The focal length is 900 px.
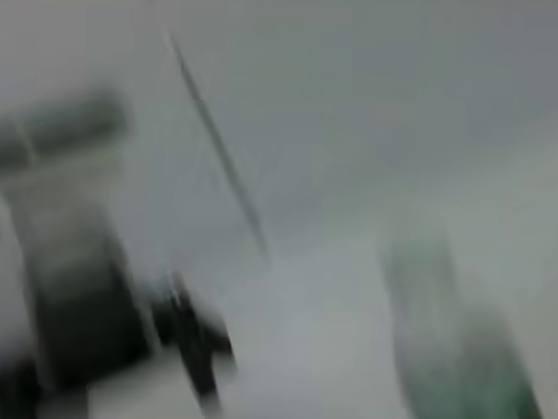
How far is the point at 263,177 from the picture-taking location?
931mm

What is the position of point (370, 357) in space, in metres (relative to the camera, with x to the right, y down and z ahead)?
(0.065, 0.106, 0.644)

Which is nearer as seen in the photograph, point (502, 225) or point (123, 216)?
point (502, 225)

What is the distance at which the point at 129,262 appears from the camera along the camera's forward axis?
0.932 m

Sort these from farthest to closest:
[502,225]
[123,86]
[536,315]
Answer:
[123,86] → [502,225] → [536,315]

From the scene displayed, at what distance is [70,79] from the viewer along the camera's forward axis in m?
0.863

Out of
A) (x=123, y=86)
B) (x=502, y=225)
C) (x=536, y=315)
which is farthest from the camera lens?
(x=123, y=86)

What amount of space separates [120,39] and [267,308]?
296 millimetres

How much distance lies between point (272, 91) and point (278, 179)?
0.306 ft

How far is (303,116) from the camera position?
916 mm

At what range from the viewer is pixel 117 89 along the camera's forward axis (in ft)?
2.868

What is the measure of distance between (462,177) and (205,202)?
0.860 feet

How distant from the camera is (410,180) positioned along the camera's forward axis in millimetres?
917

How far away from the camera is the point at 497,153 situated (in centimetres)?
89.7

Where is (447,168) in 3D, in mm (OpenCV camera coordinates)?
(172, -42, 909)

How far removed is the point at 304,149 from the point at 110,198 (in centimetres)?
20.1

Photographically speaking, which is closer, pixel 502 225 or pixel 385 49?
pixel 502 225

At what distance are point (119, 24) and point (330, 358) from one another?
1.280 feet

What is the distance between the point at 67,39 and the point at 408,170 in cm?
36.8

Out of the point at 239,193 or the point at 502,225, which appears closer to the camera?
the point at 502,225

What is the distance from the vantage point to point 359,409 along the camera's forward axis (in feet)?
1.950

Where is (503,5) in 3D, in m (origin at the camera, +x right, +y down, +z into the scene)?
(0.232, -0.211, 0.913)

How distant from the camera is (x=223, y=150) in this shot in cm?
91.4
